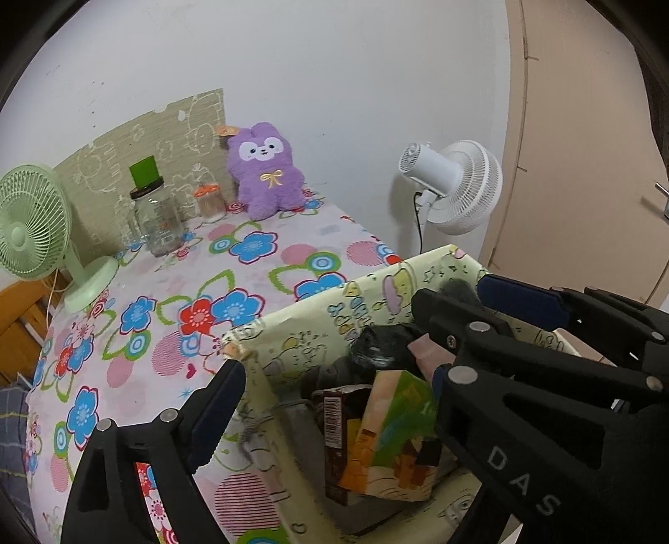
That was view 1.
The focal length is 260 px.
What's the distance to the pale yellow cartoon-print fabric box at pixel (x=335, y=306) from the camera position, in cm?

about 16.8 cm

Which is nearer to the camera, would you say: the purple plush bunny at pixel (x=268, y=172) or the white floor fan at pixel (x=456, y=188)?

the purple plush bunny

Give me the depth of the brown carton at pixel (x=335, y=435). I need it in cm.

about 13.0 cm

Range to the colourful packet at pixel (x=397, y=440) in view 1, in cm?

about 11.4 cm

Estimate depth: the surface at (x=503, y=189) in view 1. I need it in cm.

about 89.8 cm

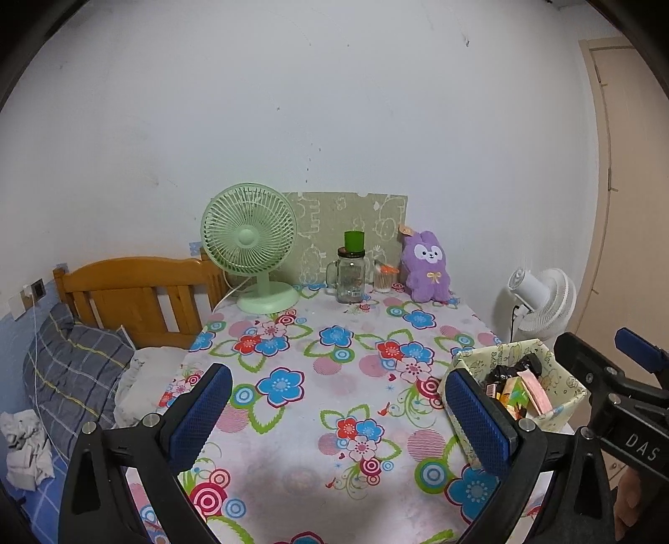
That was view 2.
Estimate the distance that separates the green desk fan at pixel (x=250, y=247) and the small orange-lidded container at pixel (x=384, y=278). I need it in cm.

about 39.0 cm

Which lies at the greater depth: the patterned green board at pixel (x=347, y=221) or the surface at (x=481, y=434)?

the patterned green board at pixel (x=347, y=221)

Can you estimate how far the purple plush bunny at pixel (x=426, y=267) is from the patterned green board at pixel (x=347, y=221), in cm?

about 26.6 cm

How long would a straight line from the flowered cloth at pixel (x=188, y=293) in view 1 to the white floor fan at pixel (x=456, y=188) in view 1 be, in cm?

about 64.6 cm

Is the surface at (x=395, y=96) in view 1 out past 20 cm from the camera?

yes

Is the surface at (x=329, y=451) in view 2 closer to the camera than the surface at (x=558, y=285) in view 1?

yes

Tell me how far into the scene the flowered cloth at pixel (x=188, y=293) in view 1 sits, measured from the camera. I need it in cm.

about 32.5 cm

